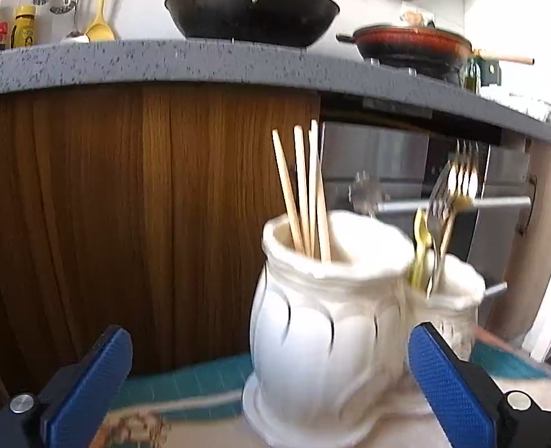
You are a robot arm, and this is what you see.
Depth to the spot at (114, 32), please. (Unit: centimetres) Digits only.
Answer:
74.6
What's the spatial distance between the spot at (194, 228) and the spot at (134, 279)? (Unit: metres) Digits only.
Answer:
0.098
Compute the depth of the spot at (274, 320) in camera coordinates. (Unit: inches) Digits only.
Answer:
7.1
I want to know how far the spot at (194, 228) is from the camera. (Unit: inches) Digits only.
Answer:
16.2
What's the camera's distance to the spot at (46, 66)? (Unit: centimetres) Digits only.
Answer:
26.5
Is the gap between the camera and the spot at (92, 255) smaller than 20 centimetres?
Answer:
Nope.
